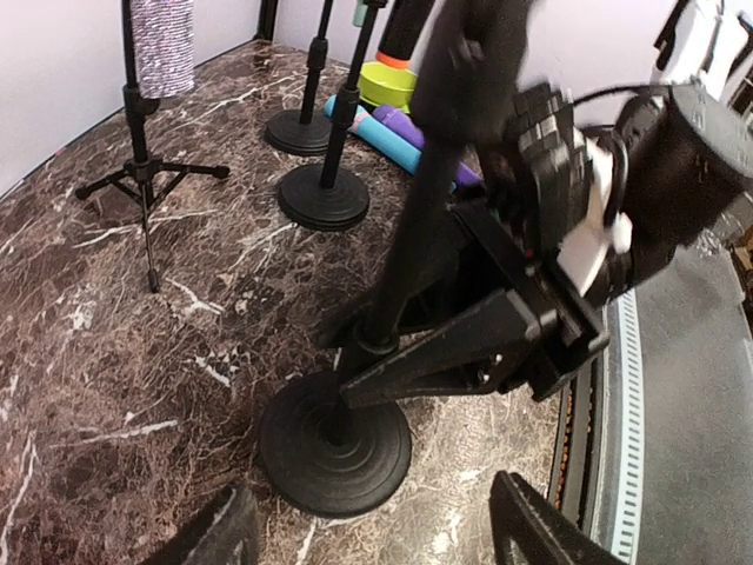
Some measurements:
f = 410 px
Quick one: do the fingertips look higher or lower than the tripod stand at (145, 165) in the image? lower
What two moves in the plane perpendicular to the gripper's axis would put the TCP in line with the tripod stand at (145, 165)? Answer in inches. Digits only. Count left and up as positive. (8.5, 2.1)
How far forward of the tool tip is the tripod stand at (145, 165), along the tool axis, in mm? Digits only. 291
